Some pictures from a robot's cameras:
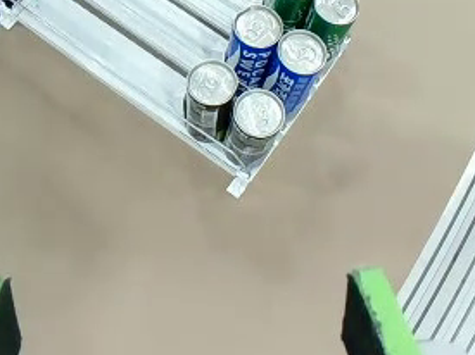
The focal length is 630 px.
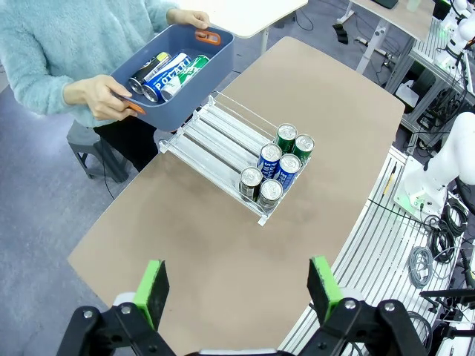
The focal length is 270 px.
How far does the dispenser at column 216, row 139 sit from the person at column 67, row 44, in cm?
51.3
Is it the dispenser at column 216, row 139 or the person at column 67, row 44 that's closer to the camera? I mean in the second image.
person
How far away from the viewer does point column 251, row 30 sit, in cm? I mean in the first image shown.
62.1
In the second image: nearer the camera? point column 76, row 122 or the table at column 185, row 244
table at column 185, row 244
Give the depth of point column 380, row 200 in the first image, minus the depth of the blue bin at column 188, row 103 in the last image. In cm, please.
13.2
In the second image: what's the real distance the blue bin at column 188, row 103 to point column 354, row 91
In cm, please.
67.0
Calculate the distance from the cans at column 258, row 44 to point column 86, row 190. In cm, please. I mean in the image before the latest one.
25.8
